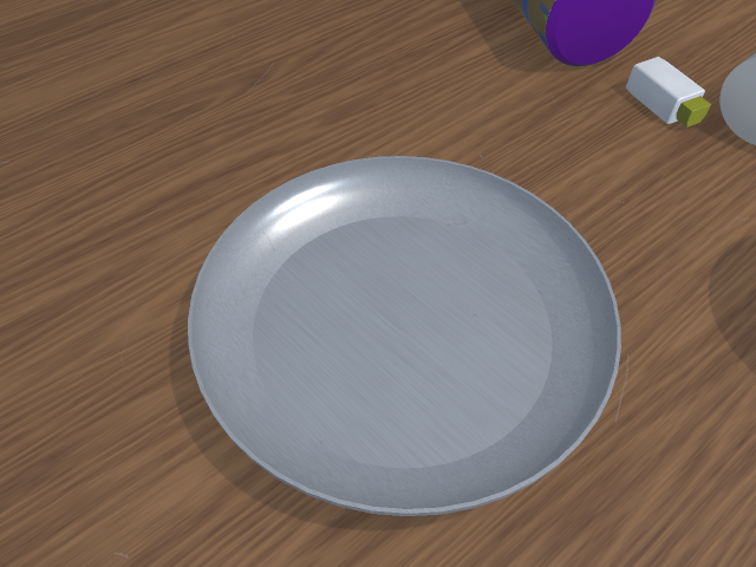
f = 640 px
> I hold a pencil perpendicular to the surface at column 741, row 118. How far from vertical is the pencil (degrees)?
approximately 90°
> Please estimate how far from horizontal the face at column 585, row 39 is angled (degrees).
approximately 90°
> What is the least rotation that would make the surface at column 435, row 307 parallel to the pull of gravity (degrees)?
approximately 90°
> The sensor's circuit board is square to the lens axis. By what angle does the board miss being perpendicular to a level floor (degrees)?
approximately 52°
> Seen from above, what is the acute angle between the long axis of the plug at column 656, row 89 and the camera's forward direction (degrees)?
approximately 27°
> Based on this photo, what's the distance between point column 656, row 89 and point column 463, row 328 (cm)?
approximately 19.3 centimetres
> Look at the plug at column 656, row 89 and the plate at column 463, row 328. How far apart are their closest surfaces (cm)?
approximately 11.9 centimetres
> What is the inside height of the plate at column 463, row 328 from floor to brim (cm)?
approximately 1.8 centimetres
